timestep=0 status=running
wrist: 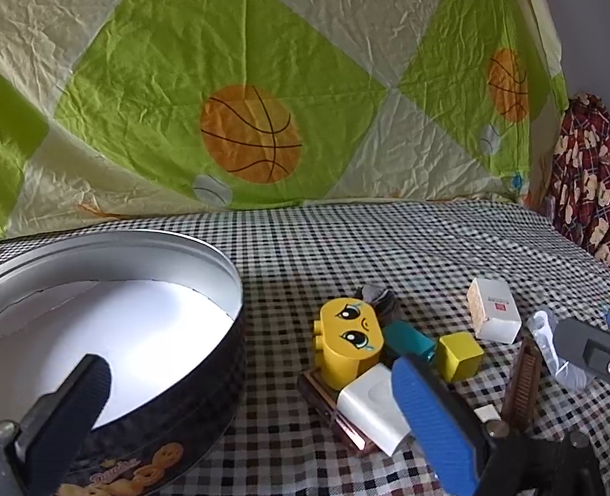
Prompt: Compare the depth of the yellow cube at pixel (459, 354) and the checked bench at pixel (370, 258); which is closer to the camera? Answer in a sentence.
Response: The nearer one is the yellow cube.

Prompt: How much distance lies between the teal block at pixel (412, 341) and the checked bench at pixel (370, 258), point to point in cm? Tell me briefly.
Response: Close to 19.1 cm.

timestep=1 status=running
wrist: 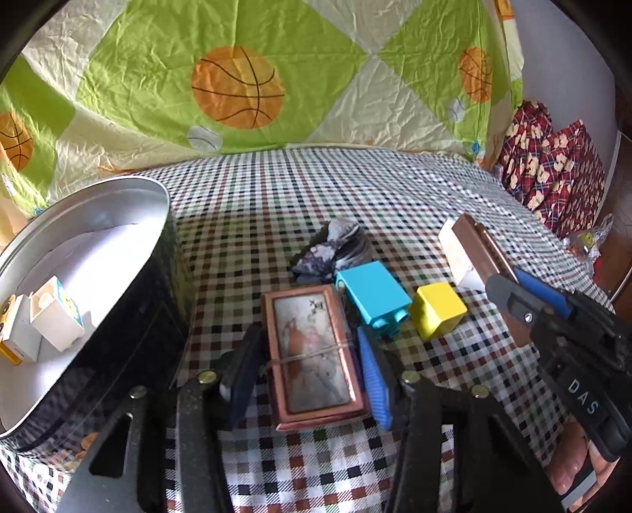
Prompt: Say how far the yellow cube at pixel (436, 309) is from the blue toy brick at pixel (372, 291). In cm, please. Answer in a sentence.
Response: It's about 4.4 cm.

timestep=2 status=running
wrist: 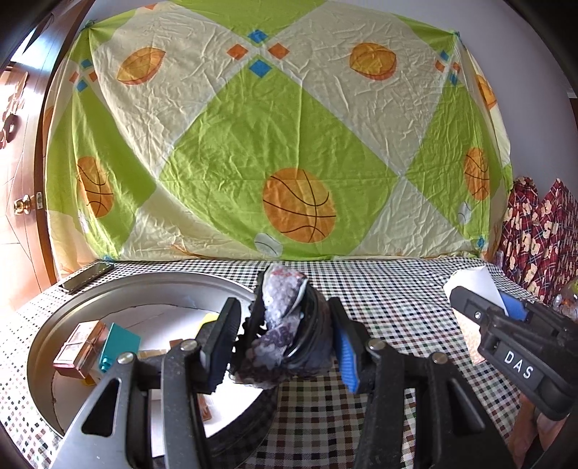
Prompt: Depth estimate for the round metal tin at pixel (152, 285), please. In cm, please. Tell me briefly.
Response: Roughly 26.9 cm.

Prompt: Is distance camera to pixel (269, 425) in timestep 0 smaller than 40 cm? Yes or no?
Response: yes

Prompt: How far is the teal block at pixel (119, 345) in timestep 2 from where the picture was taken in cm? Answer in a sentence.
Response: The camera is 13.8 cm from the teal block at pixel (119, 345) in timestep 2.

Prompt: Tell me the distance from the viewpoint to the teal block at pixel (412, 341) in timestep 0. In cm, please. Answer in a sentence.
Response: It's about 22.9 cm away.

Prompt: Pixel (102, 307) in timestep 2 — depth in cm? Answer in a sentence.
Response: Pixel (102, 307) in timestep 2 sits about 21.9 cm away.

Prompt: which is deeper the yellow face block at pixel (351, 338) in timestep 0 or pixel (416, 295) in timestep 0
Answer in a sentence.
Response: Pixel (416, 295) in timestep 0 is further.

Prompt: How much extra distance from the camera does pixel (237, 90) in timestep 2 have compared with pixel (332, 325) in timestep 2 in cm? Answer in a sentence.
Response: I'd say 25.9 cm.

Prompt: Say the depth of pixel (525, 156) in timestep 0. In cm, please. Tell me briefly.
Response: Around 61.6 cm.

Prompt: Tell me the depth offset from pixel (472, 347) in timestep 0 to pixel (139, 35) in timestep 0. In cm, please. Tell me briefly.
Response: Looks like 13.6 cm.

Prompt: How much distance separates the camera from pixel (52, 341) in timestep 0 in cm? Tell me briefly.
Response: Approximately 22.9 cm.

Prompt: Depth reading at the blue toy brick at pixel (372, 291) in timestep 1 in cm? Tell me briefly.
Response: 13.4 cm, roughly.

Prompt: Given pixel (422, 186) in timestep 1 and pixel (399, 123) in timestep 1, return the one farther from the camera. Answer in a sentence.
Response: It's pixel (399, 123) in timestep 1.

